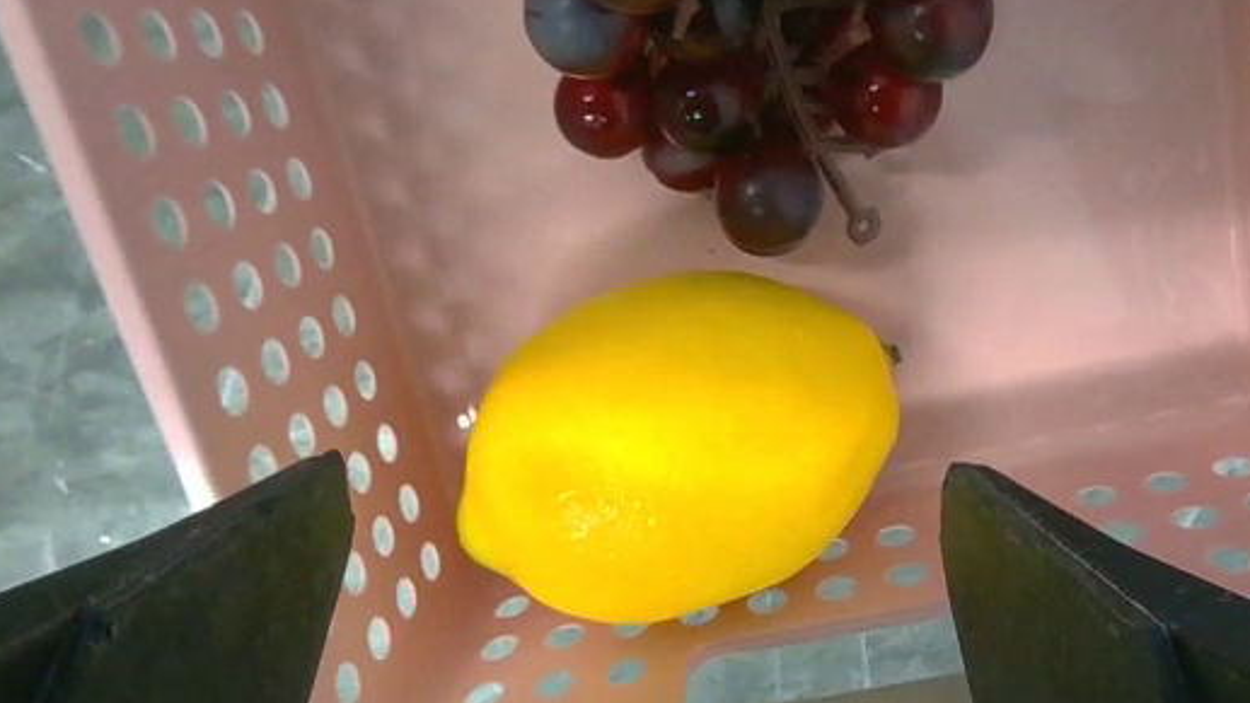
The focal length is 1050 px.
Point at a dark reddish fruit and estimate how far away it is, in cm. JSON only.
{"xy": [600, 107], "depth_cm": 19.8}
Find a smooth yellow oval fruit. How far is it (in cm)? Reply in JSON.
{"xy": [685, 426], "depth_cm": 18.7}
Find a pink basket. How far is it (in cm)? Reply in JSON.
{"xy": [1212, 269], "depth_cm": 23.1}
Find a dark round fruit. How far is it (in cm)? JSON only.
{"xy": [927, 22], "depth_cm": 17.3}
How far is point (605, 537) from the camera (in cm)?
19.3
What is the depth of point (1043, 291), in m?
0.23
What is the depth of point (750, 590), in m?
0.20
